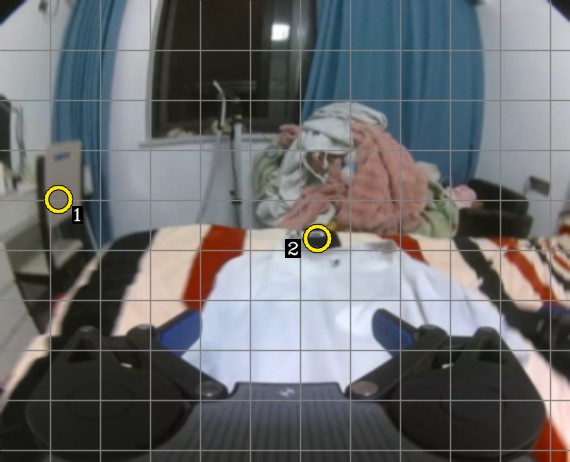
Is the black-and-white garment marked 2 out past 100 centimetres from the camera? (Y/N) N
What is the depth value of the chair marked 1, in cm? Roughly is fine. 82 centimetres
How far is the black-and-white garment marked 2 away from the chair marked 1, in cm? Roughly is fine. 107 centimetres
